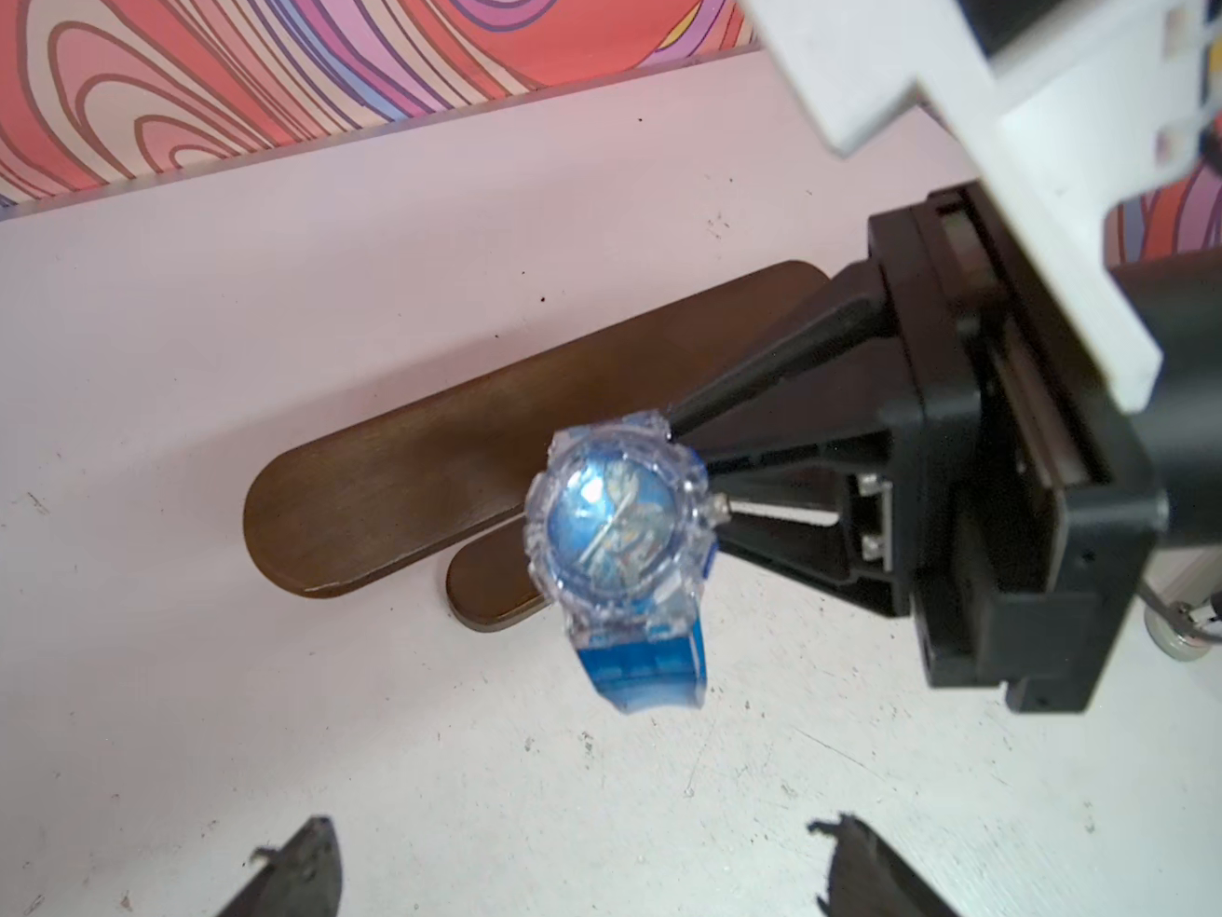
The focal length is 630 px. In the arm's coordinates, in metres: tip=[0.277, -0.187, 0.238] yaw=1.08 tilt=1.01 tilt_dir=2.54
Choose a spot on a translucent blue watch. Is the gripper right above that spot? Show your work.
Translucent blue watch: pixel (619, 507)
Spot straight below the gripper: (495, 877)
Offset right in the image ≈ 0.008 m
Offset up in the image ≈ 0.055 m
Image right, in the arm's axes = (cos(yaw), sin(yaw)) = (cos(1.08), sin(1.08)) = (0.471, 0.882)
Image up, in the arm's axes = (-sin(yaw), cos(yaw)) = (-0.882, 0.471)
Move = offset right · image right + offset up · image up = 0.008 · (0.471, 0.882) + 0.055 · (-0.882, 0.471) = (-0.045, 0.033) m
New position = tip + move = (0.277, -0.187) + (-0.045, 0.033) = (0.232, -0.154) m
Length of the move = √((-0.045)² + 0.033²) = 0.056 m
Lined up (within 0.02 m)? 0.056 ≥ 0.02, so no
